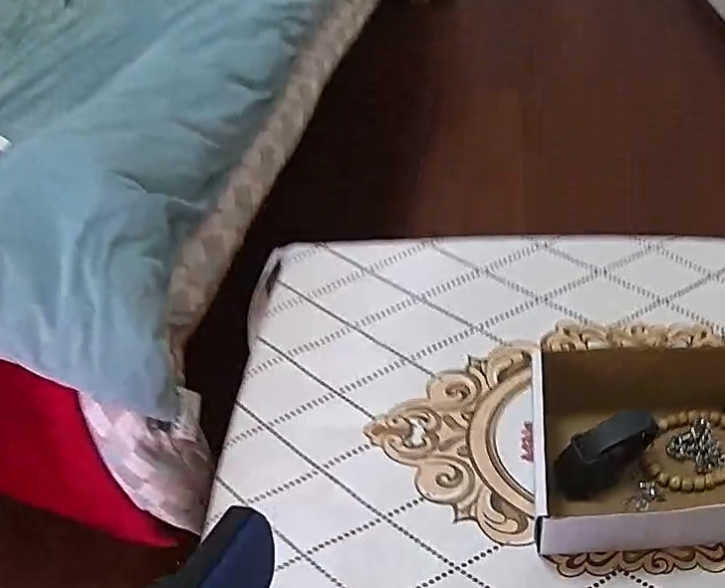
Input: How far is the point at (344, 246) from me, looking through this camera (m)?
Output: 0.615 m
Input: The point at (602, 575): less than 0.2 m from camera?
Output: No
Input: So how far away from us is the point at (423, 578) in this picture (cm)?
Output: 37.3 cm
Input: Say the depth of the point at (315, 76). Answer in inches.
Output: 38.2 in
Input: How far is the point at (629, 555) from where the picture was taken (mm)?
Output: 349 mm
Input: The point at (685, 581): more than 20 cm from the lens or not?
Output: Yes
